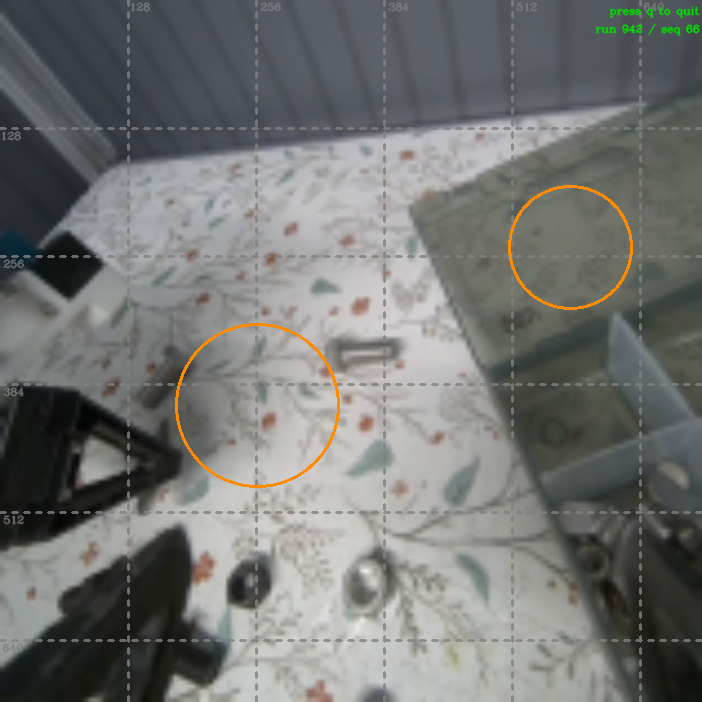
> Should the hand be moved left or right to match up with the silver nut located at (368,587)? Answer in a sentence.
Relative to the gripper, the silver nut located at (368,587) is on the left.
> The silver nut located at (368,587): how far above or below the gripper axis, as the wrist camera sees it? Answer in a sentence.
Relative to where the jaws point in the wrist view, the silver nut located at (368,587) is 14.8 cm down.
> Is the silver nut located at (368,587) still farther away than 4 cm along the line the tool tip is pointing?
yes
